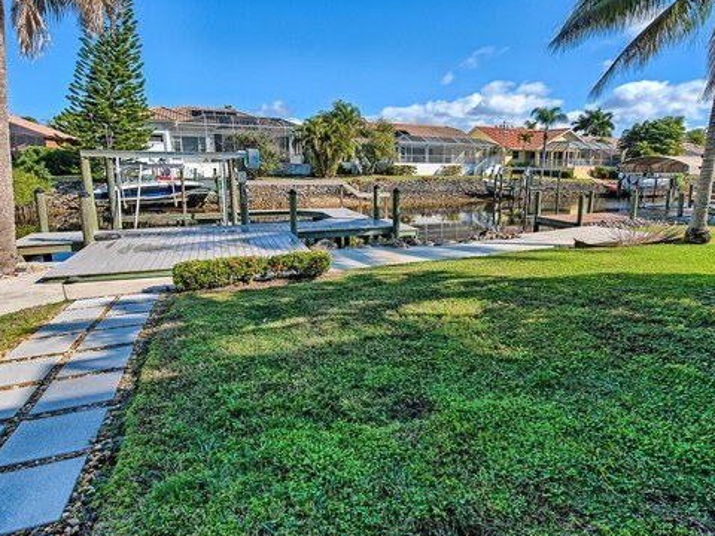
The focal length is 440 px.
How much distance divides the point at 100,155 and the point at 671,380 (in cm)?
1024

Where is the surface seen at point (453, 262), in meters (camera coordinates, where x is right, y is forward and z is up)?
(1.63, 7.50, 0.10)

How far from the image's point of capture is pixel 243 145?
95.5ft

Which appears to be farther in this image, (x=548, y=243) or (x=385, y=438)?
(x=548, y=243)

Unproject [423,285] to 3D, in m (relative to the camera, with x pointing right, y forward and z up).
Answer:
(0.85, 5.68, -0.21)

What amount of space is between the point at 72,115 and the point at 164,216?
14184 millimetres

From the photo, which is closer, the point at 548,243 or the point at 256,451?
the point at 256,451

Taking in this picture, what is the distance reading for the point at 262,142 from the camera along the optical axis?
96.4 feet

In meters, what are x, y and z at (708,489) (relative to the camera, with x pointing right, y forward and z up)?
(1.47, 1.87, -0.92)

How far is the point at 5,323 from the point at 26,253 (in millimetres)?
6420

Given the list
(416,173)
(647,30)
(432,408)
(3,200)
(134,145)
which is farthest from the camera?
(416,173)

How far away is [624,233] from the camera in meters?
9.20

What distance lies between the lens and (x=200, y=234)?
1005 centimetres

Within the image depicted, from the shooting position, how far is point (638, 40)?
879 cm

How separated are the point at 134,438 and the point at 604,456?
2.36 metres

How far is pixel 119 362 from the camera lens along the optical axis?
3.54 meters

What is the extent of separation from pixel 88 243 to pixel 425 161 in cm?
3272

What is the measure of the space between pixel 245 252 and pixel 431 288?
3.92 metres

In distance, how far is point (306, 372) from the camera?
312 centimetres

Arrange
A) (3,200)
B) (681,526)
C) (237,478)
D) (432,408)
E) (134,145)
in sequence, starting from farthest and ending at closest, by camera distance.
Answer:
(134,145) > (3,200) > (432,408) > (237,478) > (681,526)

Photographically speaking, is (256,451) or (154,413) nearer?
(256,451)

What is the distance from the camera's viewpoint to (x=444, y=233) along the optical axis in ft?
51.1

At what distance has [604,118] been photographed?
57734mm
